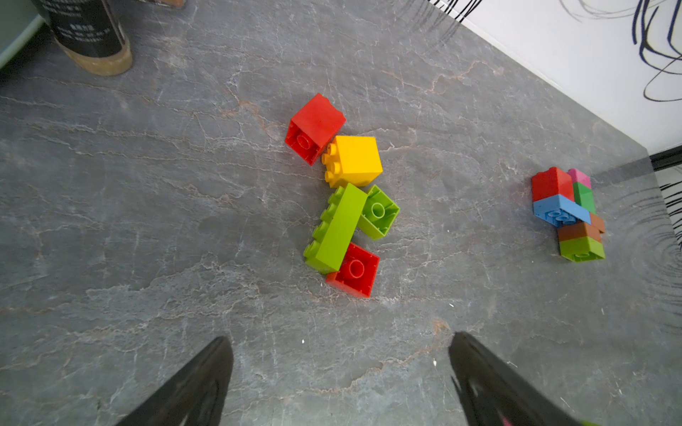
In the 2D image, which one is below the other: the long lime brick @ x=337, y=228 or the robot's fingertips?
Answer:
The robot's fingertips.
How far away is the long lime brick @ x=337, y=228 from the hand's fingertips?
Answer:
3.6 in.
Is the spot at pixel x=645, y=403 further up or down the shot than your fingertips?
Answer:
Down.
